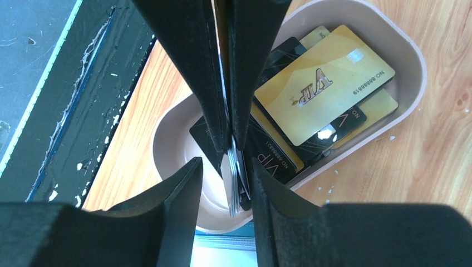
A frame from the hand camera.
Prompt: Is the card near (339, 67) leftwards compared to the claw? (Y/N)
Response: N

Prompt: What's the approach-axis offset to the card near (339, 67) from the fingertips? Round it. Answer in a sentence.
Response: Counting only the direction the gripper points, the card near (339, 67) is ahead of the jaw tips by 7 centimetres.

